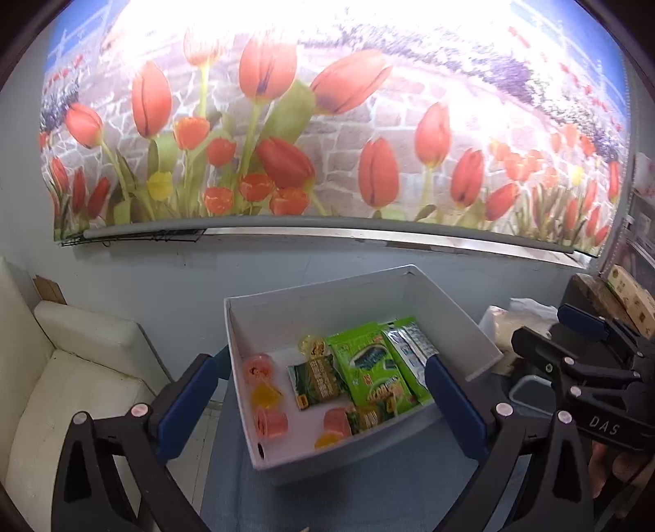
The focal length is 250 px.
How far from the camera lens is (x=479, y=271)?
0.456m

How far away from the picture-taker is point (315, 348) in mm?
358

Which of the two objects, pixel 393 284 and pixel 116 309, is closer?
pixel 393 284

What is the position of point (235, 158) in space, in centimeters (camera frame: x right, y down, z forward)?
(-12.2, -17.2, 30.4)

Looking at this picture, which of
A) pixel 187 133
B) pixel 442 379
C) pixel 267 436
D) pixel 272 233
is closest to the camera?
pixel 442 379

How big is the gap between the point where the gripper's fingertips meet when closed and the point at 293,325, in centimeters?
22.8

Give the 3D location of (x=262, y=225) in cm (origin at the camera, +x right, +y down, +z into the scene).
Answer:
(-8.9, -8.4, 35.4)

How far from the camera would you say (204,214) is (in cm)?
34.3

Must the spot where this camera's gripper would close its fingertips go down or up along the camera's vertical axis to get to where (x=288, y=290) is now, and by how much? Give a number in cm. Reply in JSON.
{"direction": "up", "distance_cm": 2.5}

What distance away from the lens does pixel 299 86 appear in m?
0.252

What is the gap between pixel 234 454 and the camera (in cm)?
24.0

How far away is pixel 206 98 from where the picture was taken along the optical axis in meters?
0.252

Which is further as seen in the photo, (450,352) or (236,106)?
(450,352)

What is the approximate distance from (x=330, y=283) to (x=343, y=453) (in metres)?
0.215

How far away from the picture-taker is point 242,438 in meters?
0.260

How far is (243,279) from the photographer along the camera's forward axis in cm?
47.6

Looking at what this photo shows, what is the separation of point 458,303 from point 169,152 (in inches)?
24.45

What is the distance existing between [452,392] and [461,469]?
27.6 centimetres

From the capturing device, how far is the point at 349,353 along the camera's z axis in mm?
332

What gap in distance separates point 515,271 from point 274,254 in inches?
20.76

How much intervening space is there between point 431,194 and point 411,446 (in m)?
0.353

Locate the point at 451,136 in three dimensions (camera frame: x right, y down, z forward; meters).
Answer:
(0.184, -0.210, 0.282)

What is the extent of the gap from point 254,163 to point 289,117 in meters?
0.081

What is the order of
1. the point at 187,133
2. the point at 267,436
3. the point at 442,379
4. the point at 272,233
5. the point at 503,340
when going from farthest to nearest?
1. the point at 272,233
2. the point at 503,340
3. the point at 187,133
4. the point at 267,436
5. the point at 442,379

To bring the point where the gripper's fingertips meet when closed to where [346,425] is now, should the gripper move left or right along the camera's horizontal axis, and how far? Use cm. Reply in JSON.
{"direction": "right", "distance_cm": 2.7}

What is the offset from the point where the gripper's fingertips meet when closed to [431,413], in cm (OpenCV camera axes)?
(11.6, 10.5, 9.6)

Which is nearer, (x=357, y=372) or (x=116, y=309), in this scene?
(x=357, y=372)
